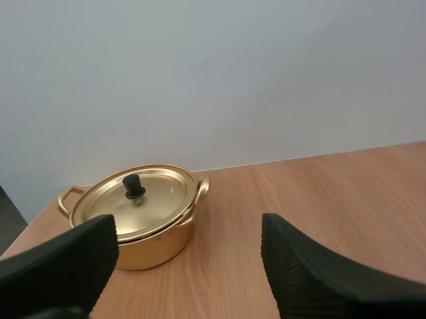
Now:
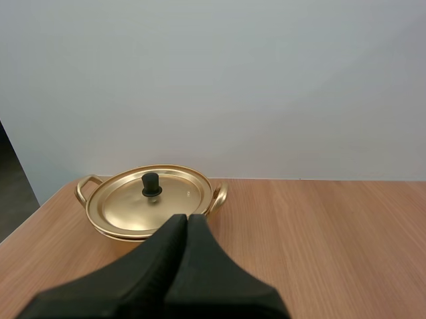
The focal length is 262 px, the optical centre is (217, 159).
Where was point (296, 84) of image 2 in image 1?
[266, 66]
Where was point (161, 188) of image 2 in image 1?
[144, 189]
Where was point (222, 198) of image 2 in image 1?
[205, 190]
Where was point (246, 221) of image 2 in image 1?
[235, 208]
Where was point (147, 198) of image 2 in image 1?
[132, 201]
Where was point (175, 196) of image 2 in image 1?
[159, 194]
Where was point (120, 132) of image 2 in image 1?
[98, 138]
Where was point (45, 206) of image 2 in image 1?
[32, 225]
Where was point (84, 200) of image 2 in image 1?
[68, 212]
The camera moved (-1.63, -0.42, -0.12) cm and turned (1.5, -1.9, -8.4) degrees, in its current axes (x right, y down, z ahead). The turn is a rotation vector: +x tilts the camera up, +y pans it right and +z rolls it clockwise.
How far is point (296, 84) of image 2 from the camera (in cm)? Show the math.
In image 1: (266, 66)
Lens distortion: small
Corrected for the turn = (266, 66) rotated by (-1.5, 1.9, 8.4) degrees = (287, 82)
Shift in x = 287 - 296 = -9 px, too small to triangulate
Estimated depth ≈ 44.3 cm
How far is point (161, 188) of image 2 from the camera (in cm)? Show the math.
In image 1: (144, 189)
Lens distortion: small
Corrected for the turn = (144, 189) rotated by (-1.5, 1.9, 8.4) degrees = (149, 185)
Shift in x = 149 - 161 = -12 px
Pixels from centre = 149 - 217 = -68 px
Depth = (focal length · move right - pixels from centre · move ahead) / shift = (262 · (-1.63) - (-68) · (-0.12)) / (-12) = (-427.06 - 8.16) / (-12) = -435.22 / (-12) = 36.3 cm
